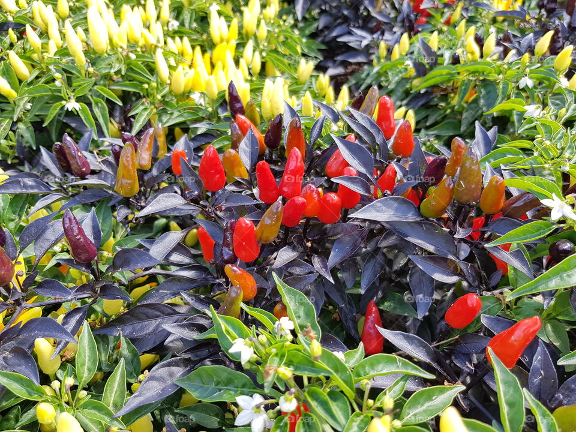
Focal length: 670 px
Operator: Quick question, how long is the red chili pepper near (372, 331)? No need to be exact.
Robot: ~3 centimetres.
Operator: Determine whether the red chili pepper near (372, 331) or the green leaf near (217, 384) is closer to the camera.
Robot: The green leaf.
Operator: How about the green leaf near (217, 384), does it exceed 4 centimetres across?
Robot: No.
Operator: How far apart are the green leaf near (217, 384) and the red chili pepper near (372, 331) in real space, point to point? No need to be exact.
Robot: ~9 centimetres.
